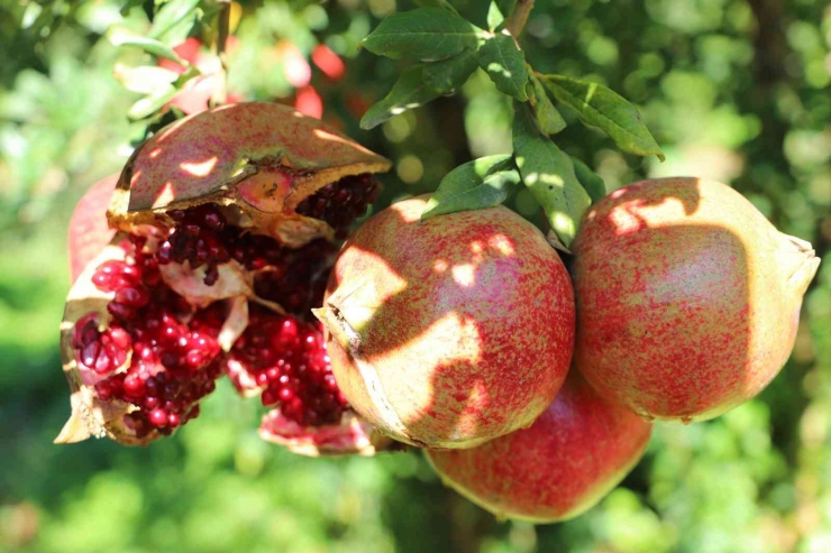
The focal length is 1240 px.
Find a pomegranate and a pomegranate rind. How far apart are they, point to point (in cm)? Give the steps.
Pomegranate: at (215, 278), depth ~ 41.2 cm
Pomegranate rind: at (240, 169), depth ~ 38.0 cm
Gap across the image ~ 3.6 cm
Depth gap = 41.2 - 38.0 = 3.2 cm
Total distance = sqrt(gap across the image**2 + depth gap**2) = sqrt(3.6**2 + 3.2**2) = 4.8 cm
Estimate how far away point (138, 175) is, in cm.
38.4
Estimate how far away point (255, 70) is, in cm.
55.5
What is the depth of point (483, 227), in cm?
36.5
